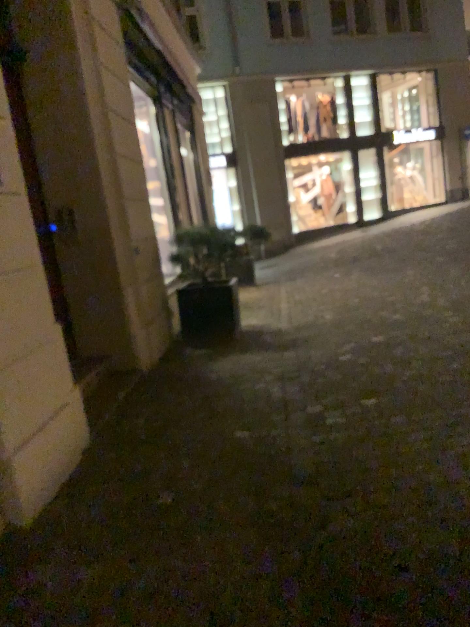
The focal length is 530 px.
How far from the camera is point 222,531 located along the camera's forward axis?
2.16m

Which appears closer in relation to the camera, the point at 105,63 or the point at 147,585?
the point at 147,585

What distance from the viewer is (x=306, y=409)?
10.8 ft

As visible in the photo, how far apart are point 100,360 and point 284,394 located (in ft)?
5.86

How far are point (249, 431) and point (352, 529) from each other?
3.60 ft

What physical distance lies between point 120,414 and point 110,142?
94.1 inches

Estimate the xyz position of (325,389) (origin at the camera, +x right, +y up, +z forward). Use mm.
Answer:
(620, -560, 3576)

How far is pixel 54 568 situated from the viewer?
204 cm

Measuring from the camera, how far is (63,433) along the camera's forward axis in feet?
9.22

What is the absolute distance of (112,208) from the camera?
14.9 feet

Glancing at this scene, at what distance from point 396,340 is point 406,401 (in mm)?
1319

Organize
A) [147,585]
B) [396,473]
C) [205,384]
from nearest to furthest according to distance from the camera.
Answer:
1. [147,585]
2. [396,473]
3. [205,384]

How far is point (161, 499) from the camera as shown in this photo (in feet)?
8.01

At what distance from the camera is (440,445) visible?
2.51 meters

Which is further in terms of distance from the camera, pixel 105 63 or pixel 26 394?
pixel 105 63

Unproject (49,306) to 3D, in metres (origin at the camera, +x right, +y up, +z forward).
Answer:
(-1.00, 0.00, 2.86)

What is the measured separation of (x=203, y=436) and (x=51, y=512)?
3.15ft

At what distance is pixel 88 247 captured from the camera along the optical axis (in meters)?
4.49

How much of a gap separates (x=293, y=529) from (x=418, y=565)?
501mm

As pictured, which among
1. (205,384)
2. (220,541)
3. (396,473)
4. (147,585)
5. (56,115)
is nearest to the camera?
(147,585)

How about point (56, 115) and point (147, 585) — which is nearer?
point (147, 585)

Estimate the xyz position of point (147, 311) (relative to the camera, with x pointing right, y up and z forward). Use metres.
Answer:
(-0.81, -0.04, 4.92)

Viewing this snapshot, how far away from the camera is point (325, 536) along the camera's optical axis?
2.05m
